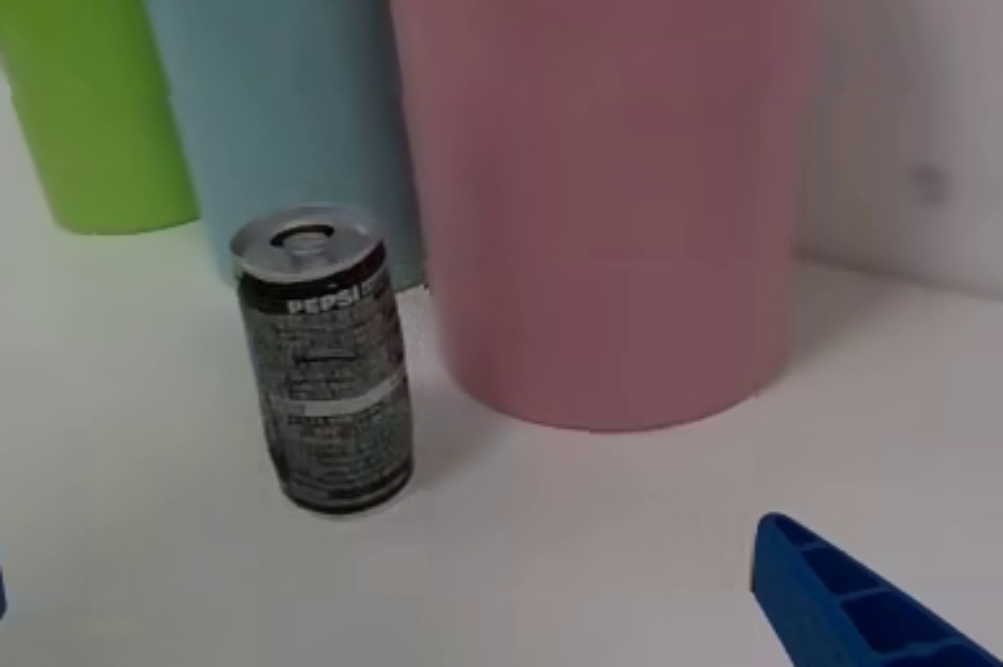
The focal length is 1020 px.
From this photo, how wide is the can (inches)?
2.0 inches.

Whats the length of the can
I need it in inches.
4.4 inches.

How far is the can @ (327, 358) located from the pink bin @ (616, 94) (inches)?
5.0 inches.

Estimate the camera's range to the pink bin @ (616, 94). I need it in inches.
12.9 inches.

